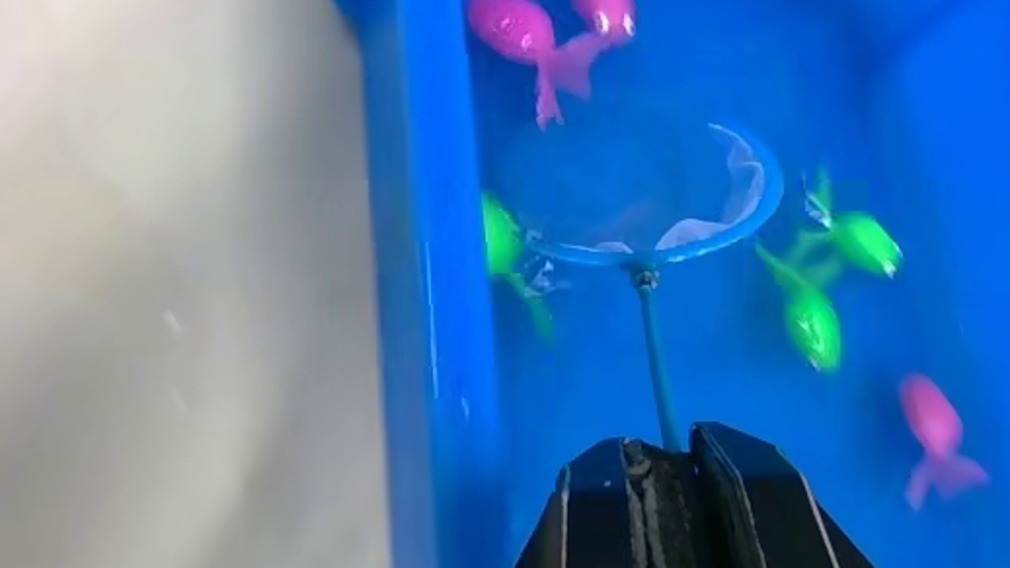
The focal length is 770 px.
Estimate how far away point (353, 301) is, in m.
0.17
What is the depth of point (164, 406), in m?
0.15
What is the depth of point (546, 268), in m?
0.18
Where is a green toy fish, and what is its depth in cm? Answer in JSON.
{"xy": [504, 237], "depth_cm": 17.2}
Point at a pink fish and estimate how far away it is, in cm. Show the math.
Location: (936, 426)
Edge pixels: (906, 380), (950, 495)
Apparent size = √((950 − 906)² + (495 − 380)²) = 123 px
Real size ≈ 3.6 cm
Depth = focal length × real size ÷ apparent size = 770 × 3.6 ÷ 123 = 22.5 cm
